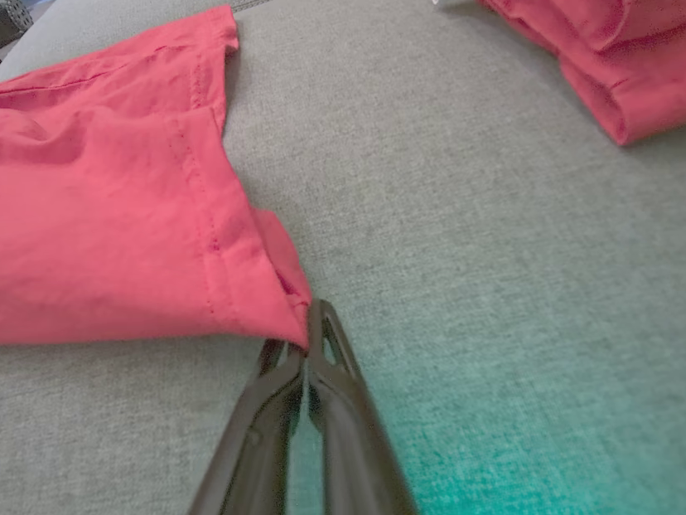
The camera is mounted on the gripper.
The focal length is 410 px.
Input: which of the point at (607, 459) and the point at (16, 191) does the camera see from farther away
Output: the point at (16, 191)
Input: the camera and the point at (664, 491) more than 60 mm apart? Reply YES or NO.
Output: YES
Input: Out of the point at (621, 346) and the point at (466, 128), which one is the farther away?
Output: the point at (466, 128)
